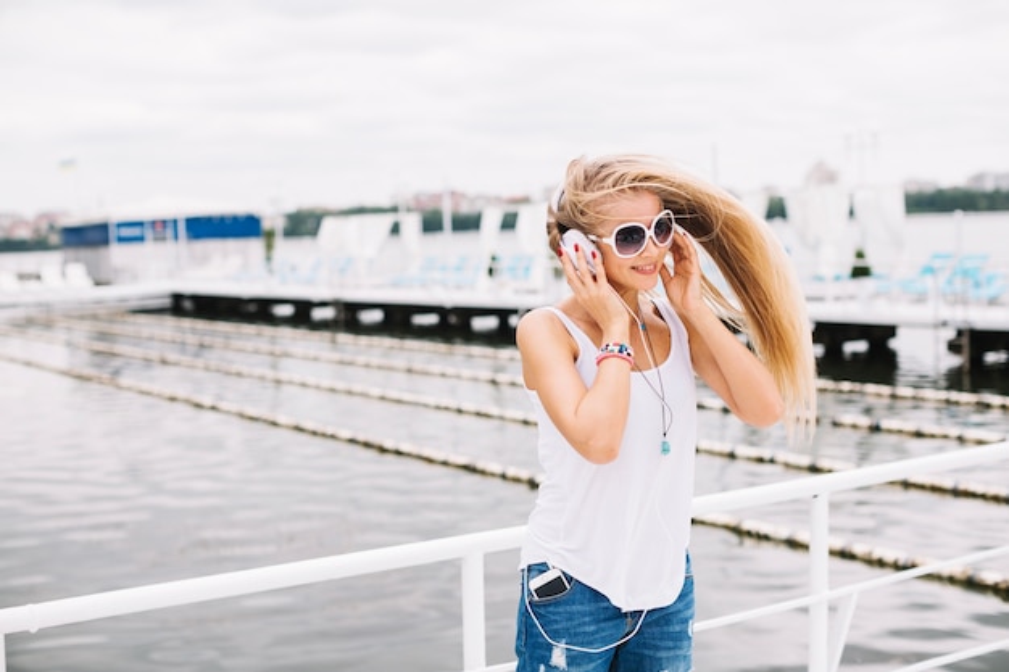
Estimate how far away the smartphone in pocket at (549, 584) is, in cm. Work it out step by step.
Endpoints: (529, 593), (567, 576)
True span ≈ 7.1 cm
Apparent span = √((567 - 529)² + (593 - 576)²) = 42 px
Focal length ≈ 1160 px
Distance from the camera = focal length × true span / apparent span = 1160 × 7.1 / 42 = 196.1 cm
